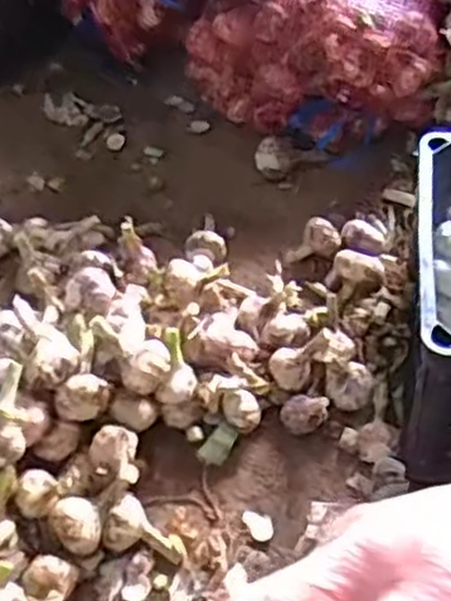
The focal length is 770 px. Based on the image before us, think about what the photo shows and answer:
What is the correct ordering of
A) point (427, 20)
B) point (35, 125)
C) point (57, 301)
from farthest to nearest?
point (35, 125) > point (427, 20) > point (57, 301)

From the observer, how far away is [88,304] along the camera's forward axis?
0.88 m

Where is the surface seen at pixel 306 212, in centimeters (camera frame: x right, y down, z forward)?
(11.4, -12.4, 107.1)

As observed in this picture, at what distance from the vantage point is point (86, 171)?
3.715 feet

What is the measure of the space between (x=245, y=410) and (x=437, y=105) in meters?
0.53

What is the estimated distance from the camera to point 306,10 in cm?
98.5

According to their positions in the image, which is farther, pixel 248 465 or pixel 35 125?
pixel 35 125

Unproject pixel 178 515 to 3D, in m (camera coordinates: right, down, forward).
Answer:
(-0.048, 0.222, 0.828)

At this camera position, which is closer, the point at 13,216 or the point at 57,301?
the point at 57,301

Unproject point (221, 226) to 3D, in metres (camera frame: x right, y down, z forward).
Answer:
(-0.006, -0.104, 1.072)

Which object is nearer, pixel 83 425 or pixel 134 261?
pixel 83 425

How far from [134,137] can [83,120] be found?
8.4 cm

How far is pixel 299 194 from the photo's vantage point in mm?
1083

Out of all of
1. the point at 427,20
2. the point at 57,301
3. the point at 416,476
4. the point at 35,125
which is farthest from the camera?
the point at 35,125

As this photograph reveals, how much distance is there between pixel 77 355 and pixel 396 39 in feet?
1.89

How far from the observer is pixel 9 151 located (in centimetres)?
116.7

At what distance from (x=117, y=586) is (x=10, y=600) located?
0.334 feet

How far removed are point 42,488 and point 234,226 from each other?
1.483 ft

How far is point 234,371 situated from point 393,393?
181mm

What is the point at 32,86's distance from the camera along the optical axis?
1219 mm

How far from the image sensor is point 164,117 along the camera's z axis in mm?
1186

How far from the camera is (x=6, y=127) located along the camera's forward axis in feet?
3.90

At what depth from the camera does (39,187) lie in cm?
112.8
